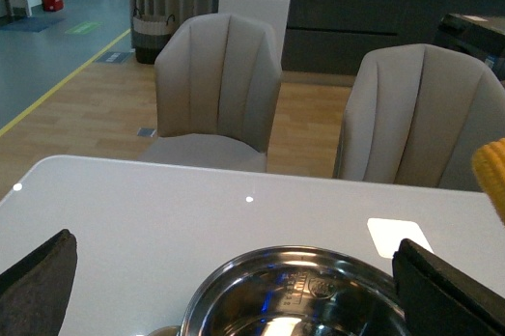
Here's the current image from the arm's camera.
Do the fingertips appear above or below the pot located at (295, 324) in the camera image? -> Above
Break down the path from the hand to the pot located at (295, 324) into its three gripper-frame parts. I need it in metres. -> Right 0.094 metres / down 0.277 metres / forward 0.189 metres
